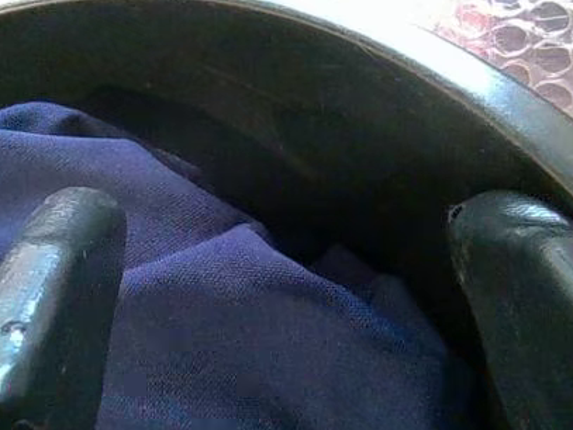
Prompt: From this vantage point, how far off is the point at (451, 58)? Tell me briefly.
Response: It's 113 mm away.

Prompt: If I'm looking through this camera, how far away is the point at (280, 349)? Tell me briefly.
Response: Estimated at 126 mm.

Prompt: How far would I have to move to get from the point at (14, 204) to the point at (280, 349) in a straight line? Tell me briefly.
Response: Approximately 79 mm.

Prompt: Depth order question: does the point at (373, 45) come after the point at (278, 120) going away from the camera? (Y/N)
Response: N

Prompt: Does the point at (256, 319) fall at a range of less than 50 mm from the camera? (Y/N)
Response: N

